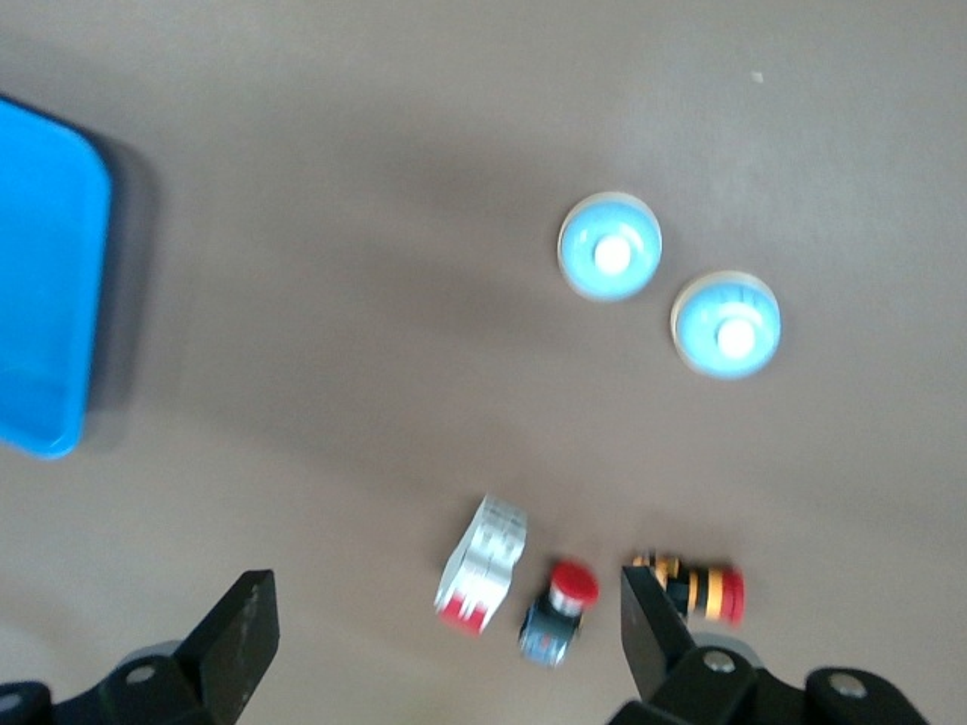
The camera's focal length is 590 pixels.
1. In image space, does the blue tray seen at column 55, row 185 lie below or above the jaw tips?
above
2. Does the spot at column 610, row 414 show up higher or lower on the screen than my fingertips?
higher
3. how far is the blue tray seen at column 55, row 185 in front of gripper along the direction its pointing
28.0 centimeters
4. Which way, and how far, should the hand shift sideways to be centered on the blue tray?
30.1 centimeters left
